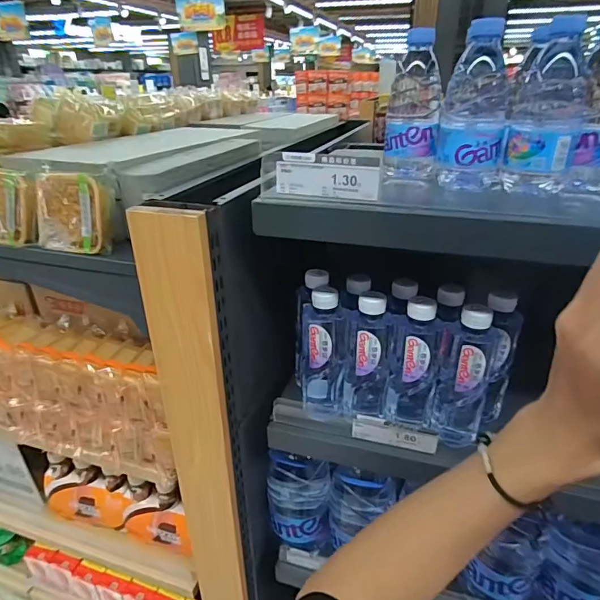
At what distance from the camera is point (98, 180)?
0.49m

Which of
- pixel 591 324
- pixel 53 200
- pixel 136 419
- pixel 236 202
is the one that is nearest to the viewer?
pixel 591 324

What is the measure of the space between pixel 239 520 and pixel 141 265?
0.41 metres

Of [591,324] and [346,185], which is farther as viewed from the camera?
[346,185]

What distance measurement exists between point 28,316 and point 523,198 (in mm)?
737

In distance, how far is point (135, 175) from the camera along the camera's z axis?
511 millimetres

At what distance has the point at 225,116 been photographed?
1.10 m

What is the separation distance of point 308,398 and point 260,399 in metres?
0.07

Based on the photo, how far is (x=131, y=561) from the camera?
84.3 centimetres

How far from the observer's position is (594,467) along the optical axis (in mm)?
262

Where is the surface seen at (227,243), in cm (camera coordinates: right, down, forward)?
(-7.9, -6.1, 46.8)

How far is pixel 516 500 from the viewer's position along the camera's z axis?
28.1cm

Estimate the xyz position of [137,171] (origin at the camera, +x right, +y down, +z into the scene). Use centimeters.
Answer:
(-19.9, -15.8, 52.7)

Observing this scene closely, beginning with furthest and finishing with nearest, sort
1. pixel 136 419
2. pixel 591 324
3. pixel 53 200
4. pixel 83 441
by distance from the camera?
pixel 83 441 → pixel 136 419 → pixel 53 200 → pixel 591 324

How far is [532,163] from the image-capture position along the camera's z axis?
433mm

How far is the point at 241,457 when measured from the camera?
0.60m

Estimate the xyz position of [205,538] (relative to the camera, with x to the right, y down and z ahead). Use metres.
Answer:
(-0.140, 0.355, 0.638)

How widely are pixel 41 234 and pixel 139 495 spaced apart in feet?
1.62

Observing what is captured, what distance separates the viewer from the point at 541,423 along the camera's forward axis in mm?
282

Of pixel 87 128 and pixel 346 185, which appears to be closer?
pixel 346 185

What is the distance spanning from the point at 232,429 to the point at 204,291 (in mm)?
212

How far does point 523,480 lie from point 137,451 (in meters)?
0.52

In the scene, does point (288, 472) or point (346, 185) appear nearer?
point (346, 185)
